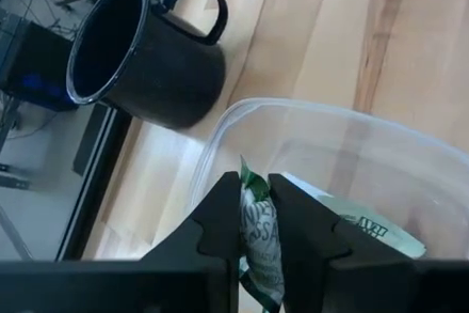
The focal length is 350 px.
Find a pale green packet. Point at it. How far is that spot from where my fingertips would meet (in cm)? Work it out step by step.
Where the fingertips would meet: at (254, 188), depth ≈ 11.0 cm
Pale green packet: at (376, 225), depth ≈ 17.2 cm
Ahead = object depth - fingertip depth = 17.2 - 11.0 = 6.2 cm
Right of the fingertips ≈ 6.7 cm
Down from the fingertips ≈ 3.0 cm
Straight-line distance = √(ahead² + right² + down²) = √(6.2² + 6.7² + 3.0²) = 9.6 cm
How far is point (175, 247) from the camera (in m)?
0.061
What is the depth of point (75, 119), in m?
2.385
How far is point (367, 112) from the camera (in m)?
0.197
